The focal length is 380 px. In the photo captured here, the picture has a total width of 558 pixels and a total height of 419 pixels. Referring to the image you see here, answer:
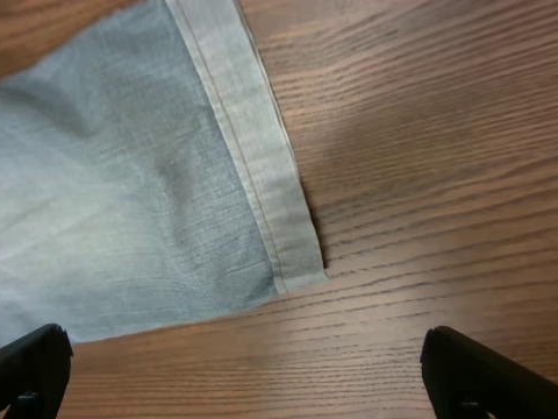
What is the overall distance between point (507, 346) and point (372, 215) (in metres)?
0.114

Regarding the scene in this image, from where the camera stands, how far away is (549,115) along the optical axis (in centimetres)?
20.4

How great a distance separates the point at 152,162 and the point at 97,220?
6.6 cm

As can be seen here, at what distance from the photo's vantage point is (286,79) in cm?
22.0

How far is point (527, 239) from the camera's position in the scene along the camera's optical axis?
22.2 cm

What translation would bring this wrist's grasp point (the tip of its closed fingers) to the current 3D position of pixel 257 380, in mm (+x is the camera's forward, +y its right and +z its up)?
(186, -8, -92)

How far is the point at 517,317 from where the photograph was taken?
235mm

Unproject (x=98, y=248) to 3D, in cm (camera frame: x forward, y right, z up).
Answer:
(27.2, -13.6, -2.9)

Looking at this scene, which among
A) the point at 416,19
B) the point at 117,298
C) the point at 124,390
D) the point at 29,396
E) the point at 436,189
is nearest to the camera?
the point at 29,396

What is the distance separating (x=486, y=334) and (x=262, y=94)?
19.9cm

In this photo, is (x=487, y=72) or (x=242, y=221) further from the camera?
(x=242, y=221)

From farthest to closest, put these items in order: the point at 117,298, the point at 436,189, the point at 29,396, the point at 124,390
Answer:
the point at 124,390
the point at 117,298
the point at 436,189
the point at 29,396

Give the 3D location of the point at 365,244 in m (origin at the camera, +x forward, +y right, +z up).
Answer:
(0.239, 0.053, -0.022)

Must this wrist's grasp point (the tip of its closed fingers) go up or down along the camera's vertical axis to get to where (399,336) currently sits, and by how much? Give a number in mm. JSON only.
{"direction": "down", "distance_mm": 48}

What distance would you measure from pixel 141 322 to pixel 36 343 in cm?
21.9

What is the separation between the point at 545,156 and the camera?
0.210m

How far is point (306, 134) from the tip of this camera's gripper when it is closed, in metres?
0.156

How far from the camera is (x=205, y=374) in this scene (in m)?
0.287

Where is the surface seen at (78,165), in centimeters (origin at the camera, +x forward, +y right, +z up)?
(25.7, -14.3, 3.1)

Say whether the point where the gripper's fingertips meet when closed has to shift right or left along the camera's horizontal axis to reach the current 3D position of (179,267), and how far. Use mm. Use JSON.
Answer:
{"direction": "left", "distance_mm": 60}

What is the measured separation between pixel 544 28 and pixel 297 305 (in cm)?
20.3

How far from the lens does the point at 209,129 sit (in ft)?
0.770

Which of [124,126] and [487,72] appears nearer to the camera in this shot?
[487,72]

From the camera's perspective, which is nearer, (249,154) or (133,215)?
(249,154)

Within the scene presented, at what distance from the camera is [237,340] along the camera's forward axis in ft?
0.899

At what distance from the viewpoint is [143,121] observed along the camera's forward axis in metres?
0.240

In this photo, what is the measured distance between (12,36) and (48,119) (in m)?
0.059
